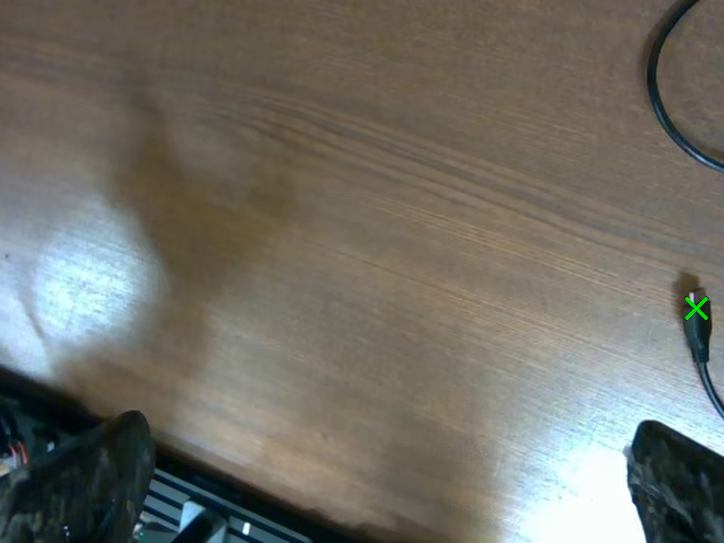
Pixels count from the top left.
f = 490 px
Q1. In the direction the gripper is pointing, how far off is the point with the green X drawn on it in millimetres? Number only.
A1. 226

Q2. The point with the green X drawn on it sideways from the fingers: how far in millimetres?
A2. right by 206

